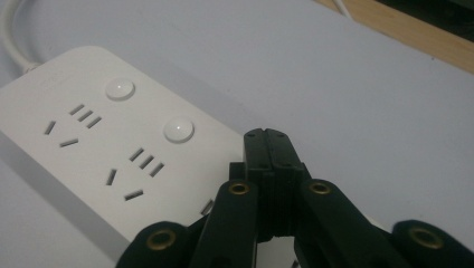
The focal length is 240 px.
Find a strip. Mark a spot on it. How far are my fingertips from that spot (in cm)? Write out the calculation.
Where the fingertips would meet: at (255, 148), depth: about 11.2 cm
Strip: at (102, 151), depth: about 11.3 cm
Ahead = object depth - fingertip depth = 11.3 - 11.2 = 0.1 cm
Right of the fingertips: about -7.2 cm
Down from the fingertips: about 0.2 cm
Total distance = sqrt(ahead^2 + right^2 + down^2) = sqrt(0.1^2 + (-7.2)^2 + 0.2^2) = 7.2 cm
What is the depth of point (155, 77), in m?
0.180
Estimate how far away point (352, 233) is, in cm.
5.3
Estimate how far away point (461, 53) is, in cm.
26.0
